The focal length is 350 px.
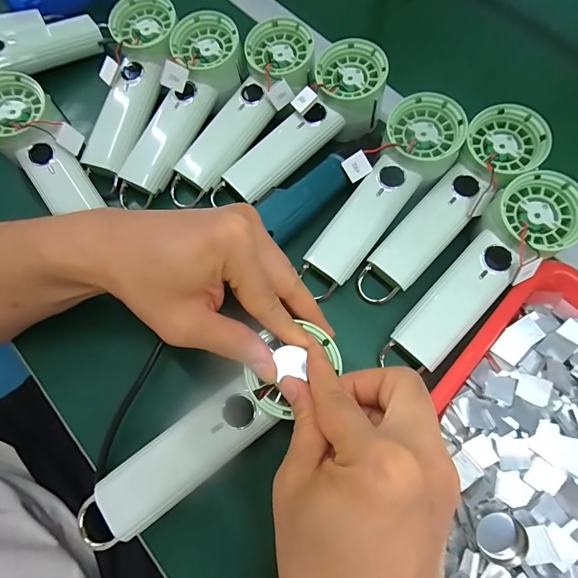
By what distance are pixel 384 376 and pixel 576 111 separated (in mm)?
1106

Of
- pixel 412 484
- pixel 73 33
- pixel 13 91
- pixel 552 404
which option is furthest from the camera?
pixel 73 33

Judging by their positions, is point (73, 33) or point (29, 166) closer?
point (29, 166)

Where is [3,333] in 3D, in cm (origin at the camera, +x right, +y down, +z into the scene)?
(-21.0, 3.3, 26.2)

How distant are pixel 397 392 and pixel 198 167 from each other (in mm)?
256

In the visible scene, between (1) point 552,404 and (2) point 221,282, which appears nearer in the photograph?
(2) point 221,282

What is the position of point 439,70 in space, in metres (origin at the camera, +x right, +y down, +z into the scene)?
(0.416, -0.604, 0.981)

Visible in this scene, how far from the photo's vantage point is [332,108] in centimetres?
31.8

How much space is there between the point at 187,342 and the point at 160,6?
32.9 centimetres

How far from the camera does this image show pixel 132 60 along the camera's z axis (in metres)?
0.34

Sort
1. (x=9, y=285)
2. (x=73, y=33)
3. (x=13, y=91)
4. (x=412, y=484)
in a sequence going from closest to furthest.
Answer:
(x=412, y=484)
(x=9, y=285)
(x=13, y=91)
(x=73, y=33)

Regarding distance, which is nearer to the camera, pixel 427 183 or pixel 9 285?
pixel 9 285

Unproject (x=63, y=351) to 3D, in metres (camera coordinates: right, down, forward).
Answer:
(-0.186, 0.052, 0.293)

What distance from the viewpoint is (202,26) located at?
33.0cm

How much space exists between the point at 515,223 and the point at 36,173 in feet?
1.35

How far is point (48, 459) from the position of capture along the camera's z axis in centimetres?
40.8

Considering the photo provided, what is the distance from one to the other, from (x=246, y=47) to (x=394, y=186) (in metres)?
0.18

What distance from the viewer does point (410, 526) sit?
0.432 ft

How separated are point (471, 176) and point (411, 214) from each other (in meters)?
0.06

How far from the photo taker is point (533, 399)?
25.6 cm

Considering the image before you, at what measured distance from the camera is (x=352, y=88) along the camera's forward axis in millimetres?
318

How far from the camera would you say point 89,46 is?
0.39 metres

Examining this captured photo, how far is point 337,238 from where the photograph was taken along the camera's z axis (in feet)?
0.96
